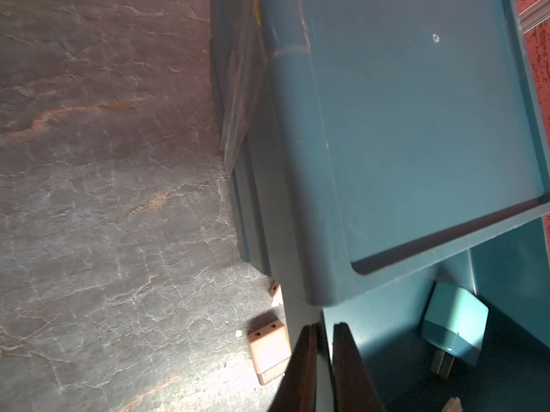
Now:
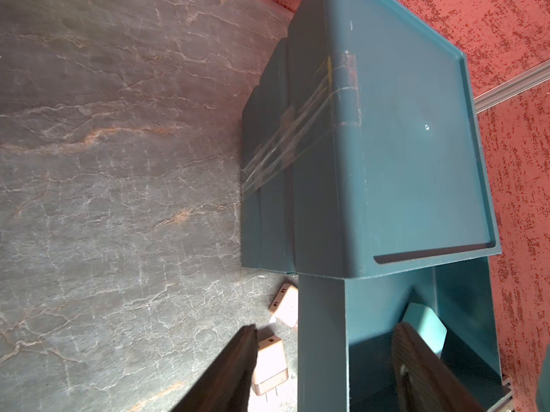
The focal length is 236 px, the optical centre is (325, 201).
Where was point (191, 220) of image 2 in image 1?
[169, 204]
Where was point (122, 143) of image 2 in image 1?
[77, 125]
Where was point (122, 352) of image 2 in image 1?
[111, 349]
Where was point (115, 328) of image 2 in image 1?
[99, 326]
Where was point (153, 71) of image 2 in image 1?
[100, 34]
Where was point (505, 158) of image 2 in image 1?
out of view
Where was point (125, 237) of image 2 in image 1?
[95, 230]
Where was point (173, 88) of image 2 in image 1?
[127, 52]
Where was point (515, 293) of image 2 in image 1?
out of view
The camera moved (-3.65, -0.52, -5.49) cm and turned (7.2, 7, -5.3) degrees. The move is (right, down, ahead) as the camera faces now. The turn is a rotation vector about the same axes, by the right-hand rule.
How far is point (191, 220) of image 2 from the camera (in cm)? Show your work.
Same point in image 1: (169, 204)
Lens distortion: small
With the camera's turn undone = (169, 204) rotated by (-7.2, -7, 5.3) degrees = (122, 218)
Parallax in x = 122 - 191 = -69 px
Pixels from centre = 122 - 325 = -203 px
Depth = (focal length · move right - pixels from centre · move ahead) / parallax = (236 · (-3.65) - (-203) · (-5.49)) / (-69) = (-861.4 - 1114.47) / (-69) = -1975.87 / (-69) = 28.6 cm
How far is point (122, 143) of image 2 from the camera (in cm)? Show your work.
Same point in image 1: (77, 125)
Lens distortion: small
With the camera's turn undone = (77, 125) rotated by (-7.2, -7, 5.3) degrees = (28, 122)
Parallax in x = 28 - 122 = -94 px
Pixels from centre = 28 - 325 = -297 px
Depth = (focal length · move right - pixels from centre · move ahead) / parallax = (236 · (-3.65) - (-297) · (-5.49)) / (-94) = (-861.4 - 1630.53) / (-94) = -2491.93 / (-94) = 26.5 cm
